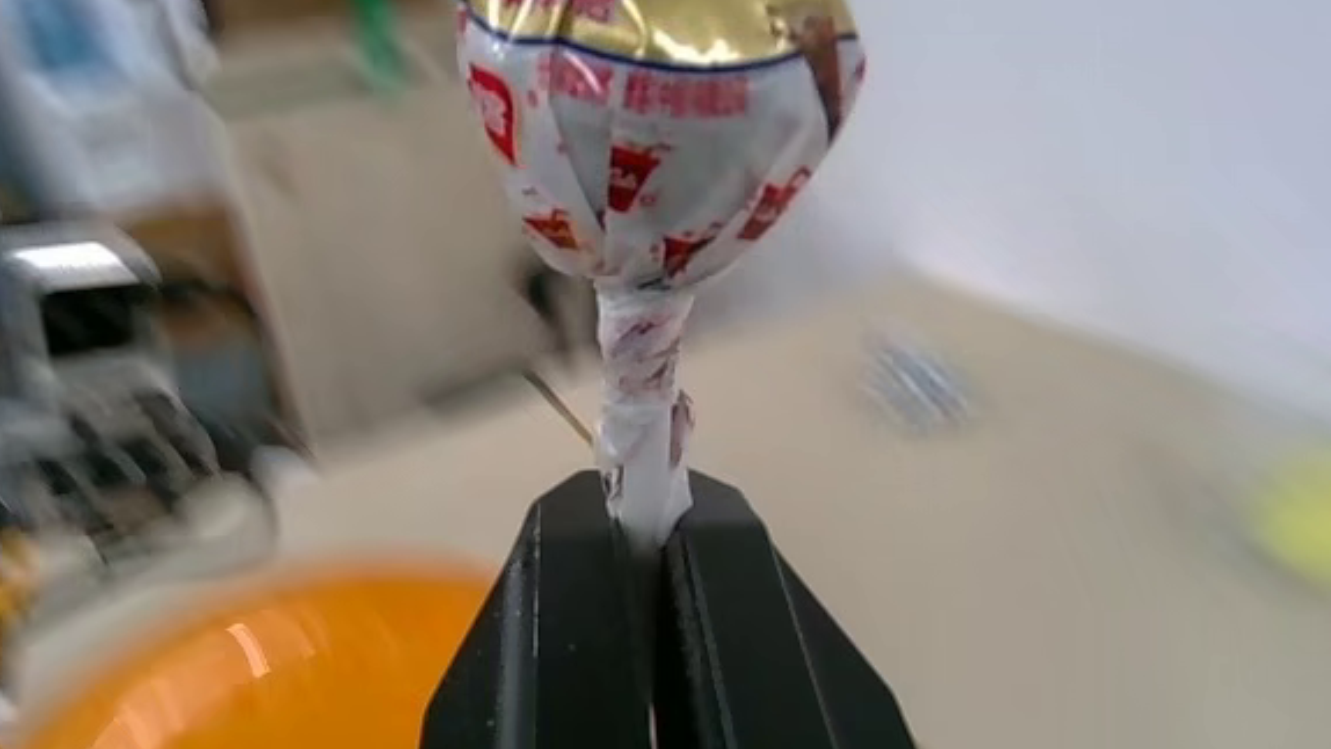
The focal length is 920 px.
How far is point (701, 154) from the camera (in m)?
0.069
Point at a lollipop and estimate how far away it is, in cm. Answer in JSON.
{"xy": [657, 63], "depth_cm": 6.7}
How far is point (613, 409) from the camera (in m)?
0.080
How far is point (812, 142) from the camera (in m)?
0.073
